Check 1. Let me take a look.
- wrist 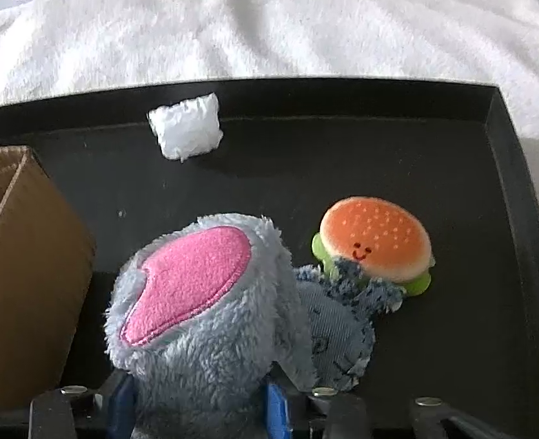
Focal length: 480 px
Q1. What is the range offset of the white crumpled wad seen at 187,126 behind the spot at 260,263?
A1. About 16.0 centimeters further away.

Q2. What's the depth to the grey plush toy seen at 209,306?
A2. Depth: 12.1 centimeters.

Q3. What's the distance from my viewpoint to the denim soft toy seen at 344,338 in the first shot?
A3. The camera is 21.0 centimeters from the denim soft toy seen at 344,338 in the first shot.

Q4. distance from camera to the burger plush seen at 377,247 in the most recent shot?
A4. The depth is 22.1 centimeters.

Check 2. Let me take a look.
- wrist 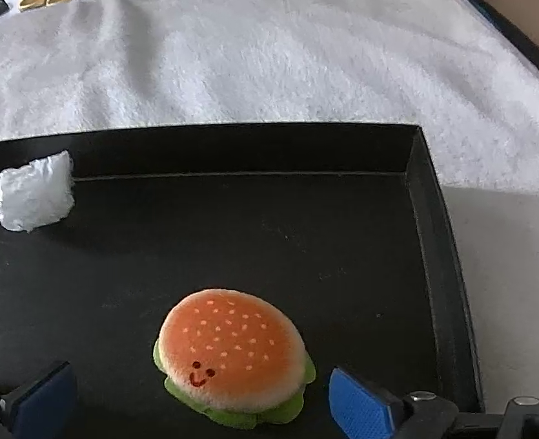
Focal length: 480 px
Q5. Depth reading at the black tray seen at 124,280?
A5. It's 21.6 centimeters away.

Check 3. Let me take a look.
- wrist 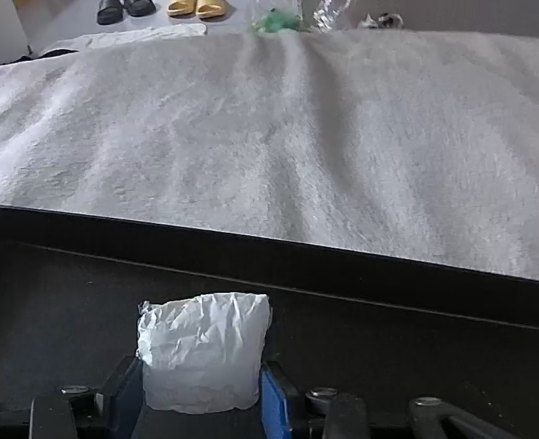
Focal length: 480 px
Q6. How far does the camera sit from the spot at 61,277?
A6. The depth is 26.1 centimeters.

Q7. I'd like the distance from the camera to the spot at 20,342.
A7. Approximately 23.2 centimeters.

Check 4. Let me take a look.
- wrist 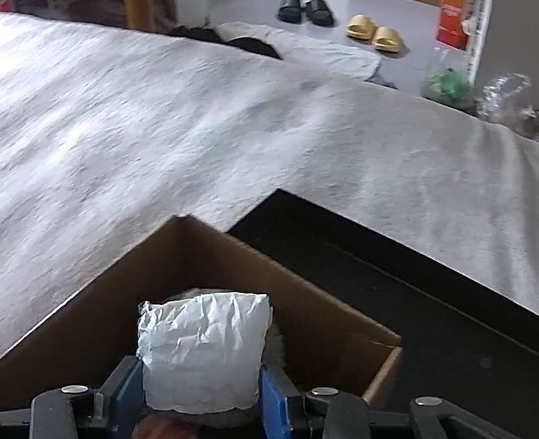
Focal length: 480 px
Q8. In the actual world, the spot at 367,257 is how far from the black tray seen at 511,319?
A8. About 12.7 centimeters apart.

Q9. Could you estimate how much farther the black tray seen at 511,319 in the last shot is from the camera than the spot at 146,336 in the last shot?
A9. It's 19.6 centimeters deeper.

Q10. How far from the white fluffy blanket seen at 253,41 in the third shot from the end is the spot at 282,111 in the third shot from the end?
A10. approx 10.4 centimeters

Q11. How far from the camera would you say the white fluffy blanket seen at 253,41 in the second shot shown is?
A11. Looks like 38.2 centimeters.

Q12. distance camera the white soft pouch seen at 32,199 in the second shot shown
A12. Approximately 22.3 centimeters.

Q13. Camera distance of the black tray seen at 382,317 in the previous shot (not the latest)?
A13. I'd estimate 22.3 centimeters.

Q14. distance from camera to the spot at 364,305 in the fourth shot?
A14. Its depth is about 35.4 centimeters.

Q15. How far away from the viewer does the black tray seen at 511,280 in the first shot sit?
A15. Roughly 23.5 centimeters from the viewpoint.

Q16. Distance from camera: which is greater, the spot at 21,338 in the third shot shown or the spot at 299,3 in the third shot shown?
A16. The farther one is the spot at 299,3 in the third shot shown.

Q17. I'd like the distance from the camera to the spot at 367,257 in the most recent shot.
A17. Close to 38.1 centimeters.

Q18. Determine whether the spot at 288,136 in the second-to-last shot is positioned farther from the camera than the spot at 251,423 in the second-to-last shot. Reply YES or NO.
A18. YES

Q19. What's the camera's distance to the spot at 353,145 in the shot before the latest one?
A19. About 34.2 centimeters from the camera.

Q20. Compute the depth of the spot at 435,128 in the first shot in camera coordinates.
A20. About 30.6 centimeters.

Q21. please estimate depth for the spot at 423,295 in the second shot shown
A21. It's roughly 20.9 centimeters from the lens.

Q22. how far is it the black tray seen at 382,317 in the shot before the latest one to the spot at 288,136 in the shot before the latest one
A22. Straight line: 17.6 centimeters.

